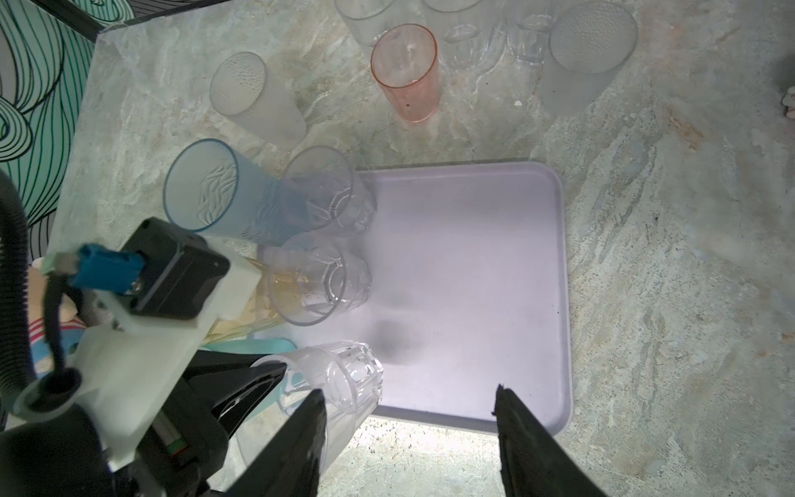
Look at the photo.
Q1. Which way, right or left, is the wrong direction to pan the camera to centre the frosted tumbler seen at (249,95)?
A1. right

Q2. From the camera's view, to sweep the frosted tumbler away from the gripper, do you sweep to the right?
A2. no

